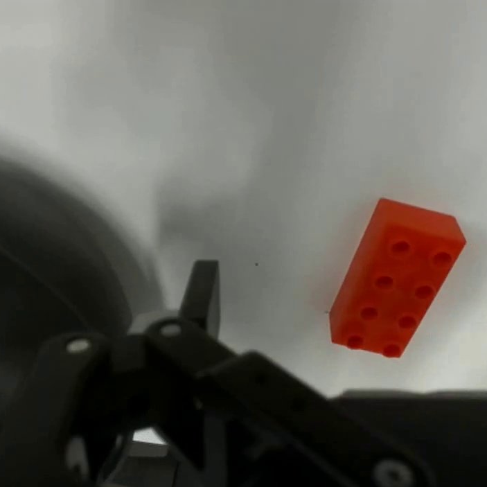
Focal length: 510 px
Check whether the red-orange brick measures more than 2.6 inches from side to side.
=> No
